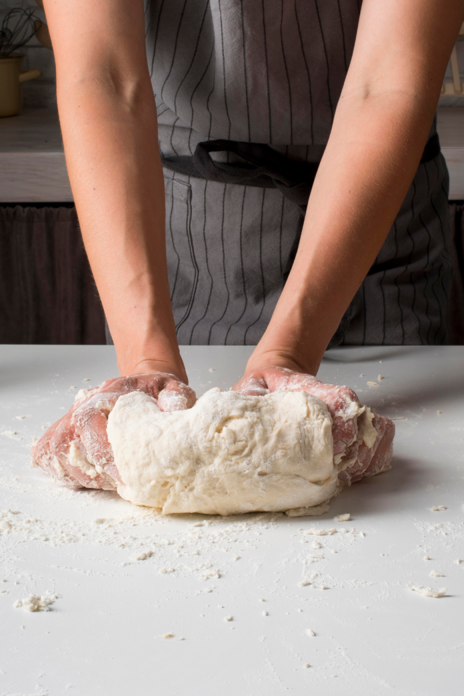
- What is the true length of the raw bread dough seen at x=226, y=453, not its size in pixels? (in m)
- ~0.230 meters
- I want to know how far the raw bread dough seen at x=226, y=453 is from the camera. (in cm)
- ~86.8 centimeters
